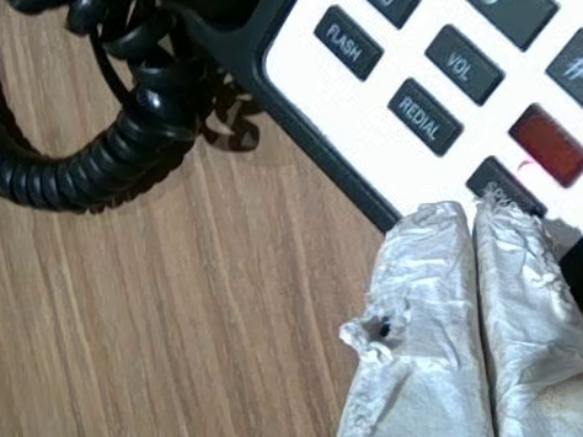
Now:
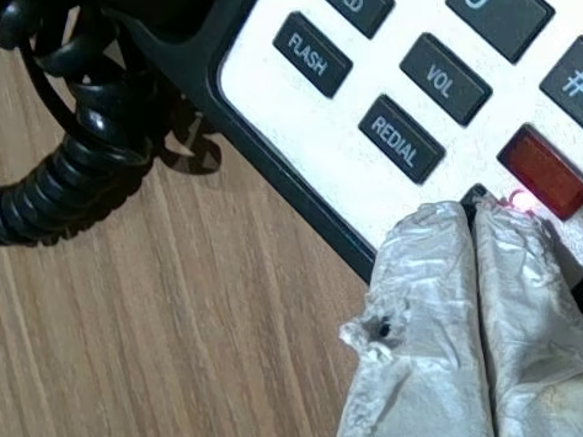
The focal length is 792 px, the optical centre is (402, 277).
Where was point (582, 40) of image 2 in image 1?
[582, 31]
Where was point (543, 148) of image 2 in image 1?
[548, 124]
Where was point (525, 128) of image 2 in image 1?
[533, 107]
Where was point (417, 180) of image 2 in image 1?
[438, 152]
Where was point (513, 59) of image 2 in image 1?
[523, 47]
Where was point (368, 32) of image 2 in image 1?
[398, 23]
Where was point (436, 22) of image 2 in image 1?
[457, 15]
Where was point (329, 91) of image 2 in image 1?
[362, 75]
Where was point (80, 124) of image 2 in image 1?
[139, 102]
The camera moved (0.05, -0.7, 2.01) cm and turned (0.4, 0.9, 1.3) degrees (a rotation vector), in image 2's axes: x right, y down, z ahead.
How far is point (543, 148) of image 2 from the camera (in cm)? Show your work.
In image 1: (548, 124)
Lens distortion: small
Without the rotation = (548, 124) rotated by (-0.4, -0.9, -1.3) degrees = (532, 127)
Shift in y = 127 - 148 = -21 px
Pixels from centre = 127 - 277 = -150 px
Depth = (focal length × move down - pixels from centre × move ahead) / shift = (792 × (-0.7) - (-150) × 2.01) / (-21) = (-554.4 - (-301.5)) / (-21) = -252.9 / (-21) = 12.0 cm
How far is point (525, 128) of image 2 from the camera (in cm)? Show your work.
In image 1: (533, 107)
Lens distortion: small
Without the rotation = (533, 107) rotated by (-0.4, -0.9, -1.3) degrees = (516, 110)
Shift in y = 110 - 128 = -18 px
Pixels from centre = 110 - 277 = -167 px
Depth = (focal length × move down - pixels from centre × move ahead) / shift = (792 × (-0.7) - (-167) × 2.01) / (-18) = (-554.4 - (-335.67)) / (-18) = -218.73 / (-18) = 12.2 cm
